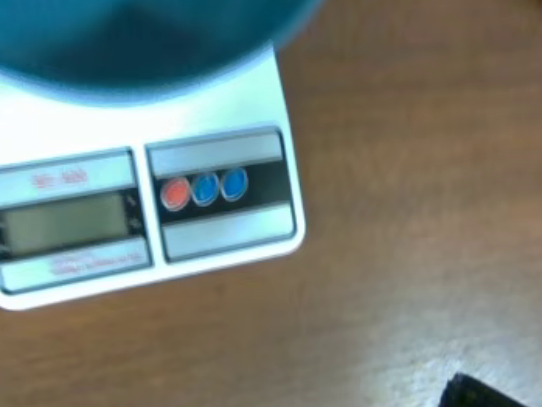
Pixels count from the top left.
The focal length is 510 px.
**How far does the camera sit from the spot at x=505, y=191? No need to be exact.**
around 32 cm

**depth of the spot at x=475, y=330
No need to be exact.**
around 30 cm

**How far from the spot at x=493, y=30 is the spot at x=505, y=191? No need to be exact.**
around 10 cm

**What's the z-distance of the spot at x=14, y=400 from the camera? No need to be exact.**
around 22 cm

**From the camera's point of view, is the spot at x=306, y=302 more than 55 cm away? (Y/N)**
N

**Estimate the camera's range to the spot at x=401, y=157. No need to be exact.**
around 30 cm

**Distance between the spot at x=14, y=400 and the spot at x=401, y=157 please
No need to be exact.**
around 24 cm

